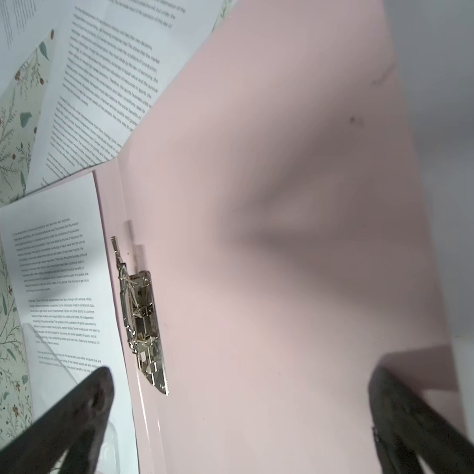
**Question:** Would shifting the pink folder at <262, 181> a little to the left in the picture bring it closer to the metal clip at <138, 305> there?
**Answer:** yes

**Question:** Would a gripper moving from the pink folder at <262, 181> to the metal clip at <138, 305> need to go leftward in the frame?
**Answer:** yes

